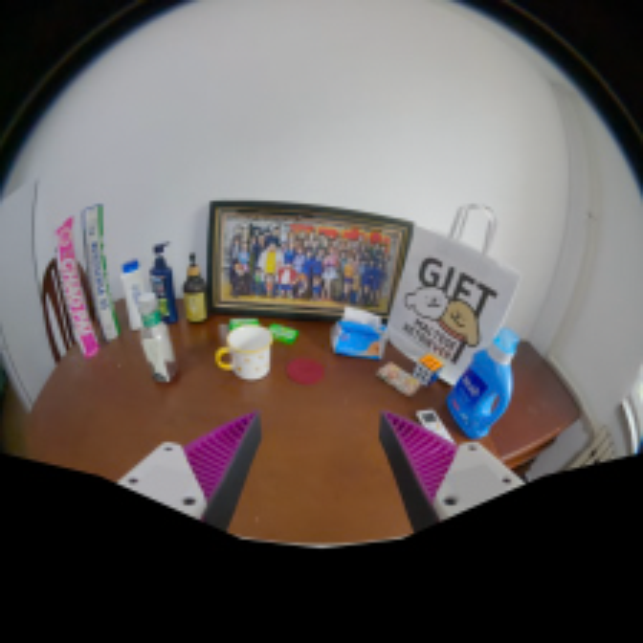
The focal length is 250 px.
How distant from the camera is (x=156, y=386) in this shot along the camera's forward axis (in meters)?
0.450

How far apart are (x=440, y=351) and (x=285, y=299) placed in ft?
1.525

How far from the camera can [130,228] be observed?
0.621 metres

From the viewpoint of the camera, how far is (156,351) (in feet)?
1.364

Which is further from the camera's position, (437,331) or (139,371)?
(437,331)

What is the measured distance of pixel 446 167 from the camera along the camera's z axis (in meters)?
0.660

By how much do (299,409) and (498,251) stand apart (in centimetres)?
97.4

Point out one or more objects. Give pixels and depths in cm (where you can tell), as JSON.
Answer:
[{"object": "pink package", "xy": [70, 288]}, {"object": "blue spray bottle", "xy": [486, 386], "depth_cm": 41.1}, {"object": "small clear bottle", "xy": [159, 351]}, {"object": "white mug", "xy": [251, 351], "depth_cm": 48.6}, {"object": "white gift bag", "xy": [454, 305], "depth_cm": 54.4}, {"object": "red coaster-like disc", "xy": [308, 368], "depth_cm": 58.9}]

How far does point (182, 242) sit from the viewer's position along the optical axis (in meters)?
0.688

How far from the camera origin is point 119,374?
440 mm

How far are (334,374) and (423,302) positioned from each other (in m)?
0.291

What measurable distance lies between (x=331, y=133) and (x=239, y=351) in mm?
653

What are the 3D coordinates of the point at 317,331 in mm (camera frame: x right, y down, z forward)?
(-17, 33, 734)

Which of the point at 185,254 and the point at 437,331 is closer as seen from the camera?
the point at 437,331

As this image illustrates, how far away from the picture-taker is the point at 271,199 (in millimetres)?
671

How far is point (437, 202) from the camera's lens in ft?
2.372

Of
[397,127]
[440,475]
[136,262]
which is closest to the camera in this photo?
[440,475]

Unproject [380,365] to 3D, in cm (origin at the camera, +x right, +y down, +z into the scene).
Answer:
(14.9, 11.9, 63.5)
